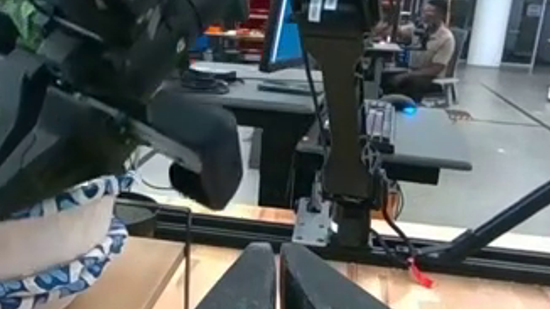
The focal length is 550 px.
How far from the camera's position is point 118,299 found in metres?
0.380

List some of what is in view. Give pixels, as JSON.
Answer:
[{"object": "seated person", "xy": [436, 44]}]

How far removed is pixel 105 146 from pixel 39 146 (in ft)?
0.099

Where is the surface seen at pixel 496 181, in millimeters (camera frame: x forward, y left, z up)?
(3654, -1420, -178)

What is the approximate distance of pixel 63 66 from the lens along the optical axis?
0.258 meters

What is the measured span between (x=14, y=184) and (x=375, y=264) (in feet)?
2.060

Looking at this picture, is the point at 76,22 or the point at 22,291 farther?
the point at 22,291

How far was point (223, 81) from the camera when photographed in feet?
4.272

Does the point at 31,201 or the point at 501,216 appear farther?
the point at 501,216

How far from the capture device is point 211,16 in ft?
1.028

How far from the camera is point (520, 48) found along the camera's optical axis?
5.438 m

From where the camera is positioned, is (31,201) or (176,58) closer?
(31,201)

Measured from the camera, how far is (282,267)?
0.093m

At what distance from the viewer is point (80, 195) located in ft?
0.960

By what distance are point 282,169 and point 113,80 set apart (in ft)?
3.149

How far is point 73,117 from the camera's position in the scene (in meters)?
0.250

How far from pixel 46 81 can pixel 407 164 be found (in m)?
0.971

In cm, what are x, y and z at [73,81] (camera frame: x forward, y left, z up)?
(25.9, 9.8, 3.5)
